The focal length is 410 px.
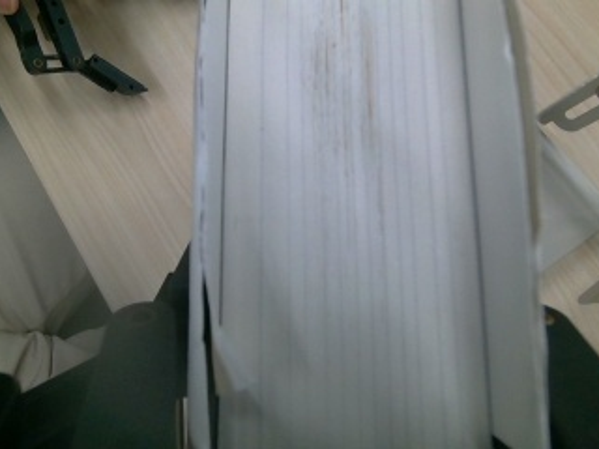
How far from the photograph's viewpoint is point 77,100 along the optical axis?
290 millimetres

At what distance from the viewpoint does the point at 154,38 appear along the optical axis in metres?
0.30

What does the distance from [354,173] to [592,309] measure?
0.28 metres

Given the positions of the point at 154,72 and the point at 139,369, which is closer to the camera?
the point at 139,369

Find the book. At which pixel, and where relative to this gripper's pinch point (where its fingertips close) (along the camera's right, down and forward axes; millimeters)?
(365, 188), offset (9, -12, -45)

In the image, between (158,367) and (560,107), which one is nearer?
(158,367)

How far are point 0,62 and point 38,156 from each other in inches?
3.24

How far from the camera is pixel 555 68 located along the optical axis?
0.984ft

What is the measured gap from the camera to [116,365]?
0.200 ft

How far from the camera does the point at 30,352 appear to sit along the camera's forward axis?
347mm

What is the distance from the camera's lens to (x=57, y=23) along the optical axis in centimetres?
23.7

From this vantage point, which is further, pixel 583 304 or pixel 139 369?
pixel 583 304

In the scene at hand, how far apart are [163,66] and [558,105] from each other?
269 millimetres

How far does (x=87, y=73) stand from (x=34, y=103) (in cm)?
6.5

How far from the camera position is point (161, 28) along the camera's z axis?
0.984 feet

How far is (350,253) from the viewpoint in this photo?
67 millimetres

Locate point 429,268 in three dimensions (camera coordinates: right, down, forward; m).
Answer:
(0.021, 0.007, 0.066)

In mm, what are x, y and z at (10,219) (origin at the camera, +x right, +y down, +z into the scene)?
(-251, -4, 336)
